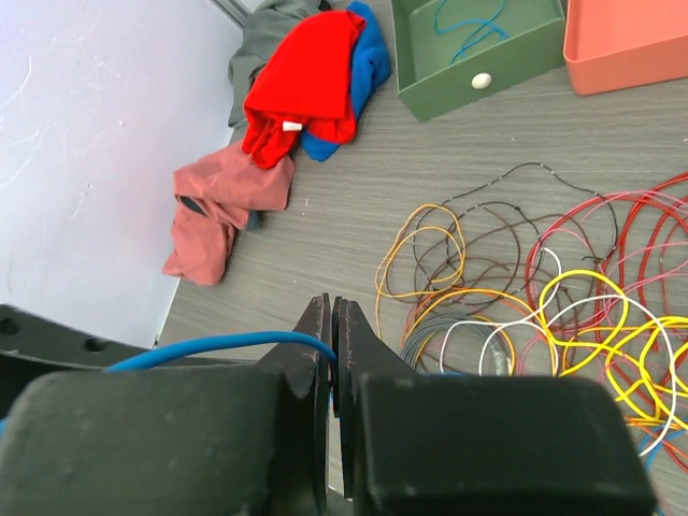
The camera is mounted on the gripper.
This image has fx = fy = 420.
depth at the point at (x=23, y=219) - 61.2 centimeters
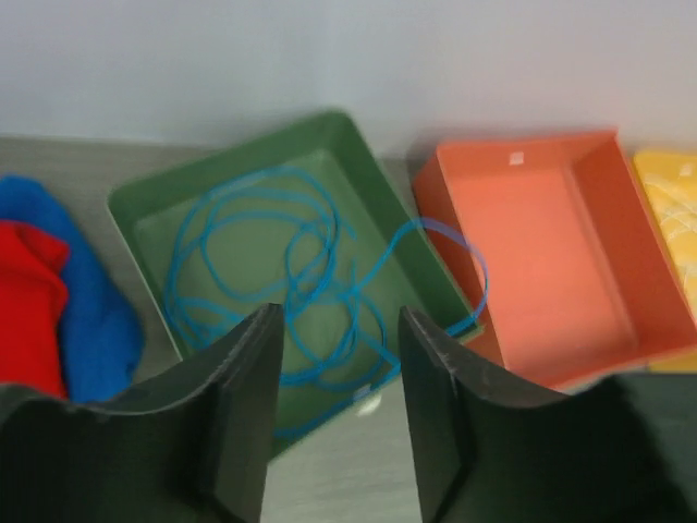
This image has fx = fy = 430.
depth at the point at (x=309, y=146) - 35.2 centimeters
